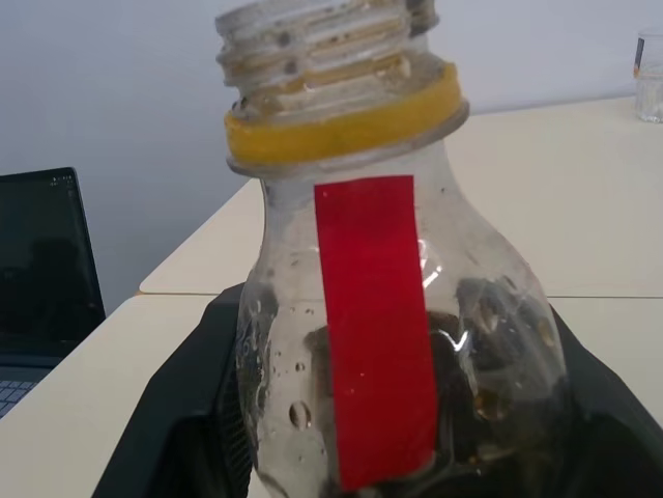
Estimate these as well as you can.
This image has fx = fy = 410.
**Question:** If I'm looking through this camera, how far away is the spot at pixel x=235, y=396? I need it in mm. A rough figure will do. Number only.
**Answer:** 65

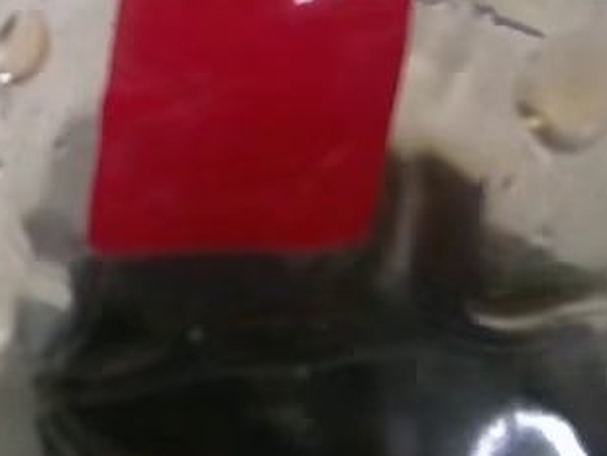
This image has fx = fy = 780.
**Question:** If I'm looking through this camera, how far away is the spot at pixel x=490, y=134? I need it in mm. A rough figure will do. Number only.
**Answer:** 164

